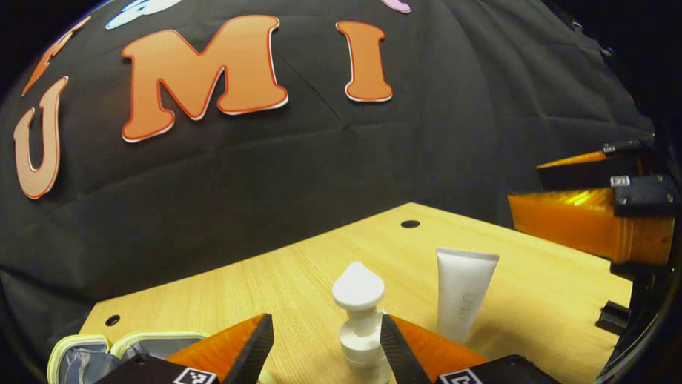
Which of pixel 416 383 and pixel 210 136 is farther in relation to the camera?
pixel 210 136

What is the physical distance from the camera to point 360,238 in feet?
1.88

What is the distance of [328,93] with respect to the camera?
0.55 meters

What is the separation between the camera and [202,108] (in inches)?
16.14

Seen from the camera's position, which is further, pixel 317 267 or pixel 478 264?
pixel 317 267

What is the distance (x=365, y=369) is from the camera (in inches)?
5.76

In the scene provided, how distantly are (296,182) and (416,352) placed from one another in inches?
20.22

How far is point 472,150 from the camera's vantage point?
2.527 ft

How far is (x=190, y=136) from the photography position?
1.361 ft

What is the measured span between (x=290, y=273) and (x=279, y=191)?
218 mm

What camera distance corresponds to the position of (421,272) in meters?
0.40

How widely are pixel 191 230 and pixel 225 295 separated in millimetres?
188

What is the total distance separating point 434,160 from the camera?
0.77 meters

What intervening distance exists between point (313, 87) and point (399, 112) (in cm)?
28.0

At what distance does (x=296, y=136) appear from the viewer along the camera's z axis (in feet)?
1.75

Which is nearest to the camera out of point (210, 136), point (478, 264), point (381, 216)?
point (478, 264)

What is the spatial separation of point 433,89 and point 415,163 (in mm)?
314

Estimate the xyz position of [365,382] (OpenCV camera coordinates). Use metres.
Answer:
(0.029, 0.208, 0.157)

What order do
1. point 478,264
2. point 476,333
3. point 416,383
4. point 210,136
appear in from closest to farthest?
point 416,383 → point 478,264 → point 476,333 → point 210,136

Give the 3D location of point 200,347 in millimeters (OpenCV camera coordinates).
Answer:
(-68, 83, 75)

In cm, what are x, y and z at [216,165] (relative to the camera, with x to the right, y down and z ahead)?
(-26.8, -7.2, 46.1)

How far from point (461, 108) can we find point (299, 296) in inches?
32.99

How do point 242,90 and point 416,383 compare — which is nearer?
point 416,383
